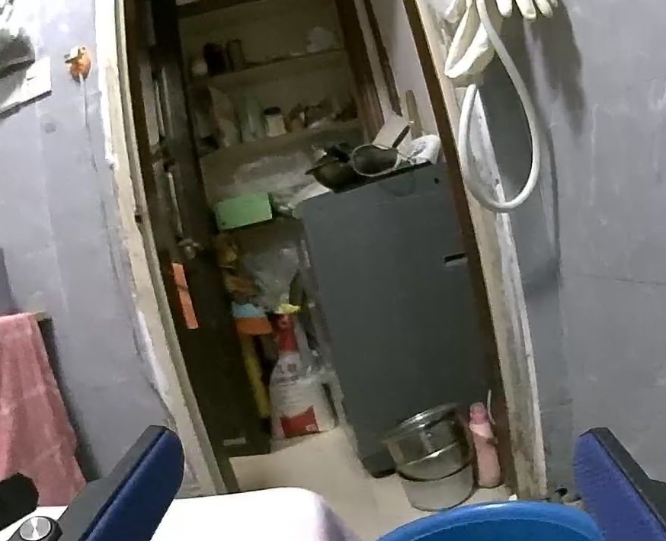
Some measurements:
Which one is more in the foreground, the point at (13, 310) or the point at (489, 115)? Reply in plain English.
Pretty sure it's the point at (13, 310).
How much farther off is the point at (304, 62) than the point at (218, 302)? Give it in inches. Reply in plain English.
Around 19 inches deeper.
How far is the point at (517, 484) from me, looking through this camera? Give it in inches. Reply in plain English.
Close to 40 inches.
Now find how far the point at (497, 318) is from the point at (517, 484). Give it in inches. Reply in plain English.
Around 17 inches, point to point.
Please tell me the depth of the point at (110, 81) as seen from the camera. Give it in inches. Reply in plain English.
It's about 34 inches away.
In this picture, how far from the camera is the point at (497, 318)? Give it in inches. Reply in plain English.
Roughly 38 inches.
